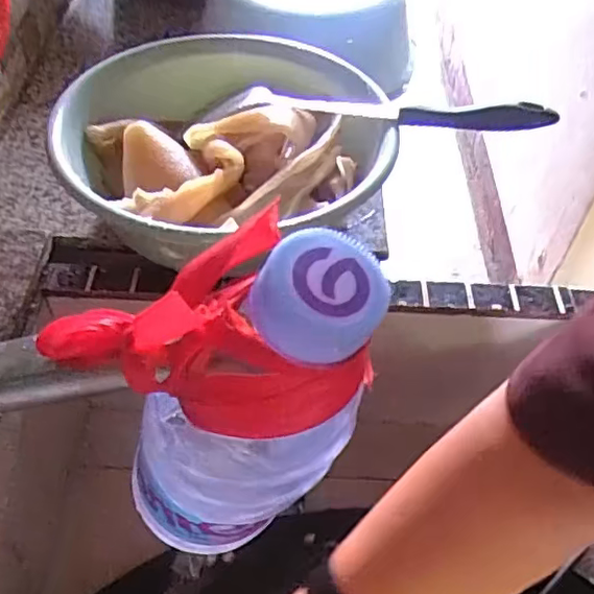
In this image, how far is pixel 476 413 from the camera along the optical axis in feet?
1.039

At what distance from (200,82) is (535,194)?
0.897 meters

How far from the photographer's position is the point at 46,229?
23.75 inches

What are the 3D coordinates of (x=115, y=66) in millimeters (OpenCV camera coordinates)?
(-178, -226, 626)

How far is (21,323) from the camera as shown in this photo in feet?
1.728

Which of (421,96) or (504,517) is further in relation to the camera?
(421,96)

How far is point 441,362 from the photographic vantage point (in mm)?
633

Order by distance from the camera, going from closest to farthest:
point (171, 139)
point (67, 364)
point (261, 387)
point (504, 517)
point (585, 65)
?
point (261, 387) < point (67, 364) < point (504, 517) < point (171, 139) < point (585, 65)

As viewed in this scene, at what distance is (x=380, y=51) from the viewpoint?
2.528 feet

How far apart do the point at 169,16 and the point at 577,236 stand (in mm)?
795

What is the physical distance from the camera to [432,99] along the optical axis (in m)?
2.215

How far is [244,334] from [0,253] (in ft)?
1.587

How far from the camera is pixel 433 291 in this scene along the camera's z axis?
58.5cm

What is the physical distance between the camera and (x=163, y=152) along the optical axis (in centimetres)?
57.2

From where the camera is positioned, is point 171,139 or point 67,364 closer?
point 67,364

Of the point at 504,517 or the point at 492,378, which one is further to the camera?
the point at 492,378

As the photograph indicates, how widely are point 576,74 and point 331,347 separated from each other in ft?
3.848

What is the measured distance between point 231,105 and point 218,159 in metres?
0.084

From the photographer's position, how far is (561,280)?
4.112ft

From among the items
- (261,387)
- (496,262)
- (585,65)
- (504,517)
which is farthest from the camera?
(496,262)

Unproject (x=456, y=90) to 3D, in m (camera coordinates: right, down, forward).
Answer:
(0.538, -0.696, 2.193)

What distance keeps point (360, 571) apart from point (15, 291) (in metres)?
0.385

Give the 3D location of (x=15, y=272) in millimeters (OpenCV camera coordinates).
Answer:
(-250, -21, 555)
